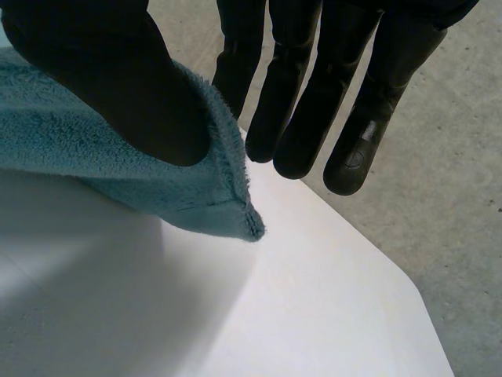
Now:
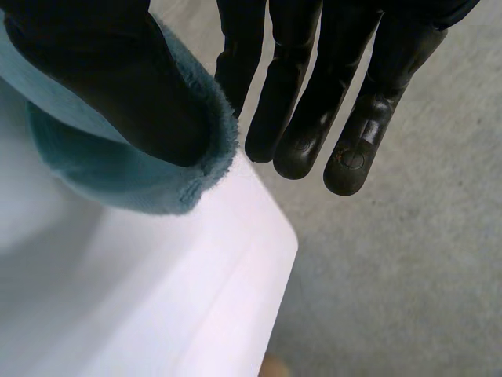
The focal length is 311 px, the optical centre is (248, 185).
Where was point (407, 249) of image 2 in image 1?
out of view
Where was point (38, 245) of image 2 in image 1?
out of view
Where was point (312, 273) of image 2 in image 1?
[442, 322]
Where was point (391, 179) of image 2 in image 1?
out of view
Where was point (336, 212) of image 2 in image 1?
[454, 235]
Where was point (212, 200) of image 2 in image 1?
[325, 255]
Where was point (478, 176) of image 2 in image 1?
out of view
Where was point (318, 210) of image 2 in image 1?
[429, 238]
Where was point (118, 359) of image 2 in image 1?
out of view
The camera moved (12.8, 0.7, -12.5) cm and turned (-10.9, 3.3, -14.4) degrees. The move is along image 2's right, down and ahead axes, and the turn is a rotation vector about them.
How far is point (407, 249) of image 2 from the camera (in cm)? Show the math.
Match in image 1: out of view, so can't triangulate
Depth ~ 73.8 cm
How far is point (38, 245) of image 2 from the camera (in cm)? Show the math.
Match in image 1: out of view, so can't triangulate
Depth ~ 30.8 cm
